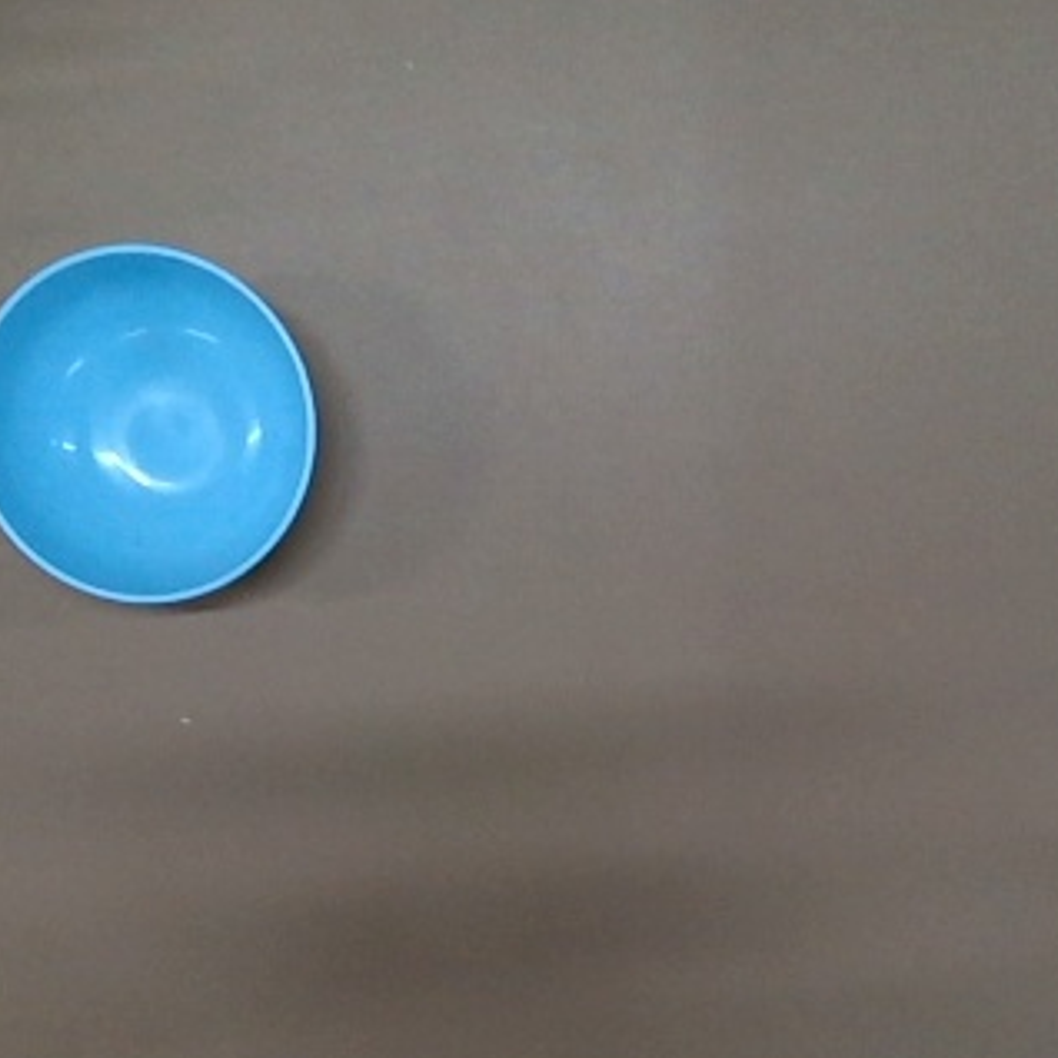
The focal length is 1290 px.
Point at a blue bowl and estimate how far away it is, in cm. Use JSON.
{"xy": [141, 397], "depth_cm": 52.6}
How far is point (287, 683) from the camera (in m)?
0.56
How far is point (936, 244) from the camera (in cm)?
52.7
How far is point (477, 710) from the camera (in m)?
0.56
